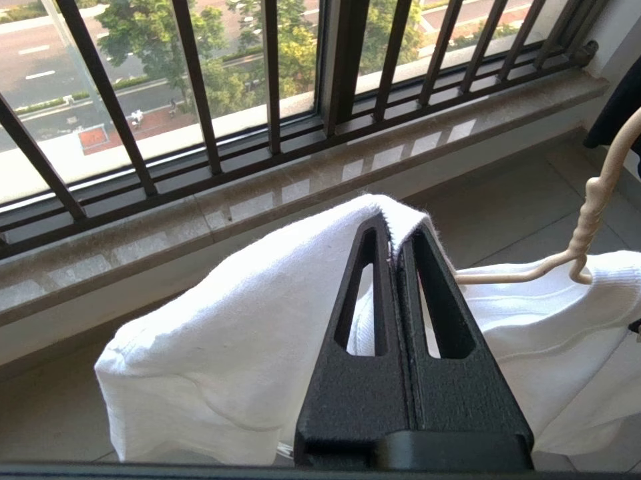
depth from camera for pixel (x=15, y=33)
The camera is 62.5cm from pixel (x=15, y=33).
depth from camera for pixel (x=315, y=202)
The camera is 94.3cm from pixel (x=315, y=202).
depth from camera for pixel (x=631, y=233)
The camera is 126.1cm from pixel (x=631, y=233).
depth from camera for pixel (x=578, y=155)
The camera is 142.6cm from pixel (x=578, y=155).
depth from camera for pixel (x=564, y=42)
The camera is 114.8cm from pixel (x=564, y=42).
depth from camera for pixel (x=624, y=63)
The camera is 114.9cm from pixel (x=624, y=63).
